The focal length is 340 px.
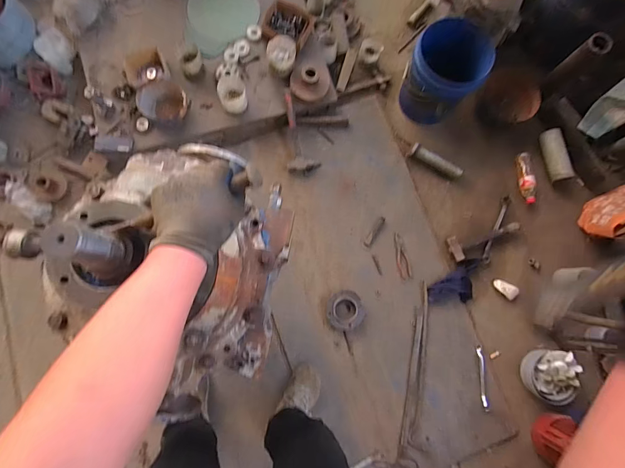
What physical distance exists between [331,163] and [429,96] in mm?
466

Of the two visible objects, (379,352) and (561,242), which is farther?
(561,242)

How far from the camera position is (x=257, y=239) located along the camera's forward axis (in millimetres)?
734

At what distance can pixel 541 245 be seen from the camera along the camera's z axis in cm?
151.3

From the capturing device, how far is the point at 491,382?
139.8 cm

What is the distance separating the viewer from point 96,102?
4.267 feet

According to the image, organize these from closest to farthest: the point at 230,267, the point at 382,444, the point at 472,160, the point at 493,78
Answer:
the point at 230,267 < the point at 382,444 < the point at 472,160 < the point at 493,78

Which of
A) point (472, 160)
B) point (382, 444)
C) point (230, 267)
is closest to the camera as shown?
point (230, 267)

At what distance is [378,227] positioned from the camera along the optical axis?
143.5 cm

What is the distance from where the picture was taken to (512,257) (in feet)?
4.770

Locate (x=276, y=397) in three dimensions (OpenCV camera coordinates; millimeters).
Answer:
(-135, 612, 1285)

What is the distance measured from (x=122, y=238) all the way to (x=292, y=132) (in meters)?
1.065

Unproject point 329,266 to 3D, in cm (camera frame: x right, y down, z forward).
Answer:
(6.8, 13.2, 139.8)

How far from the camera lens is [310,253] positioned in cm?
140.2

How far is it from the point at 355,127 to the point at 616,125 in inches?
43.16

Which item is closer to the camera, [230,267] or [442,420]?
[230,267]

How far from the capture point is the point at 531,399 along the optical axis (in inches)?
52.37

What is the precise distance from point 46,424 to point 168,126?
1.291 metres

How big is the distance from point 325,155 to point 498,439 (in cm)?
132.0

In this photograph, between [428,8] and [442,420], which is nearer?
[442,420]

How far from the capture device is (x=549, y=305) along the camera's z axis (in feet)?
4.414

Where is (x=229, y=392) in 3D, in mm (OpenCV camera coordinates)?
(-308, 586, 1268)

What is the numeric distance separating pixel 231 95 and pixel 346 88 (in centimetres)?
50.6
